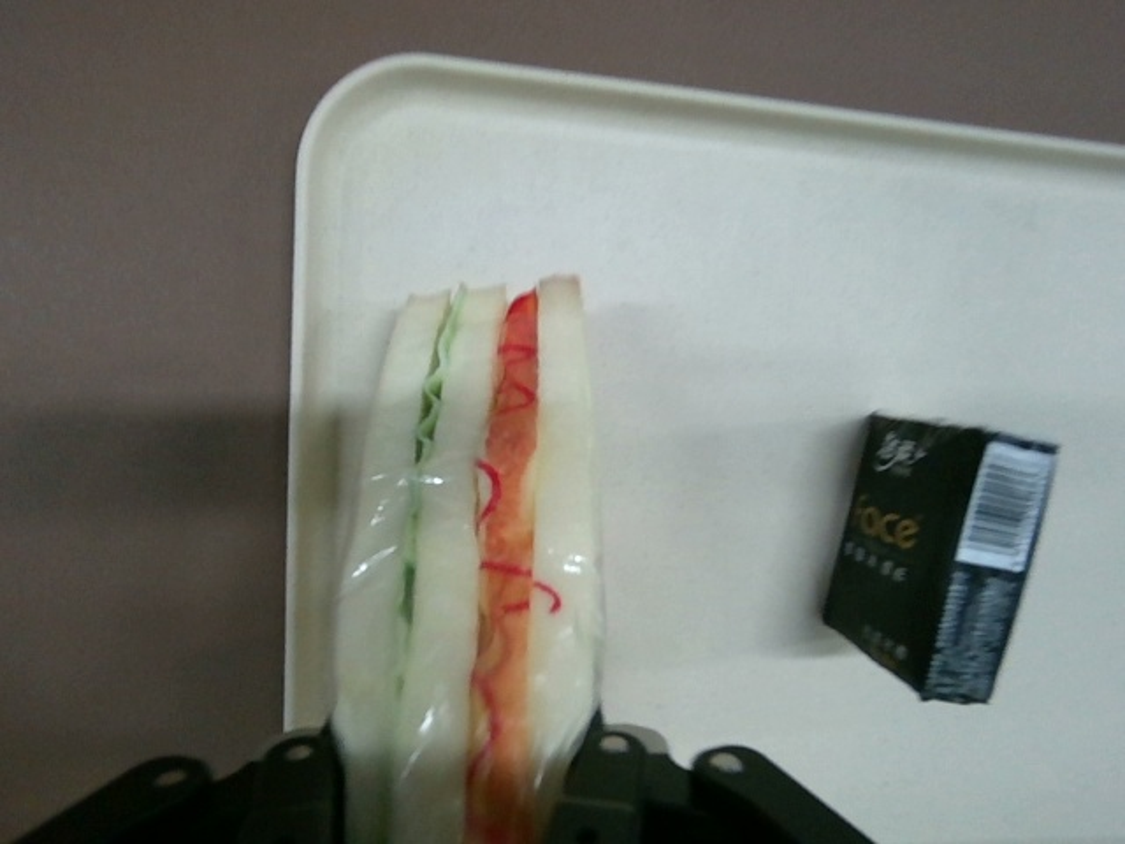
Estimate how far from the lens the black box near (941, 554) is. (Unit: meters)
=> 0.180
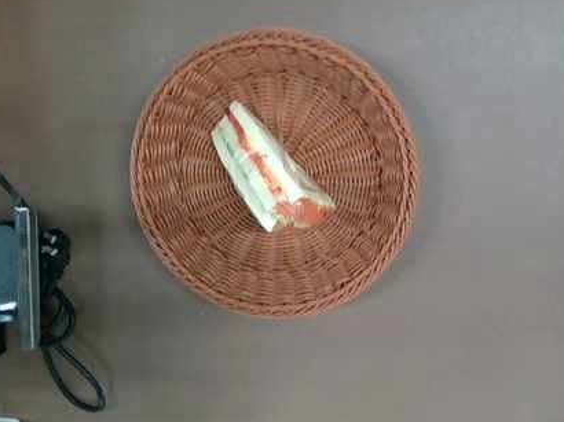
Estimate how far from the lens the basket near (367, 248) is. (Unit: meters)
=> 0.577
